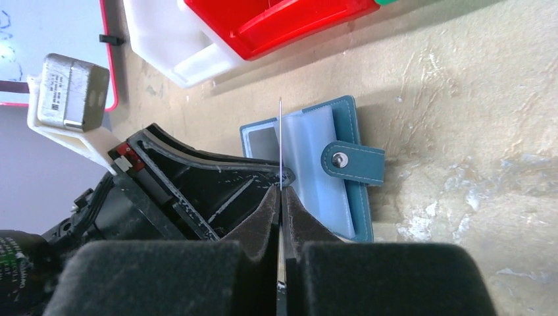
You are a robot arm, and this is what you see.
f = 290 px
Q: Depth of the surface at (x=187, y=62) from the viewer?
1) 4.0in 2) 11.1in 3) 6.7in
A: 2) 11.1in
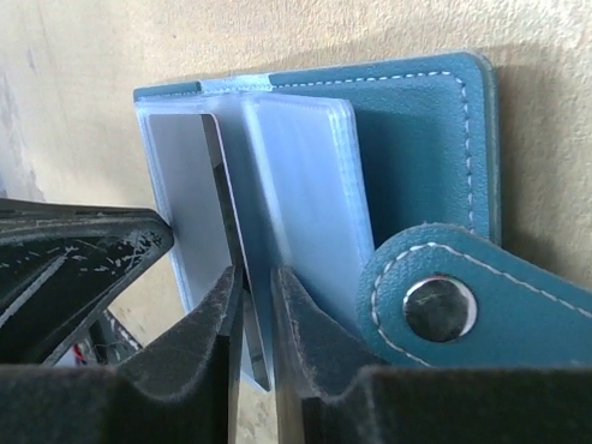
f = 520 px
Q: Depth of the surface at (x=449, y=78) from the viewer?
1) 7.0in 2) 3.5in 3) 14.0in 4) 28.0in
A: 2) 3.5in
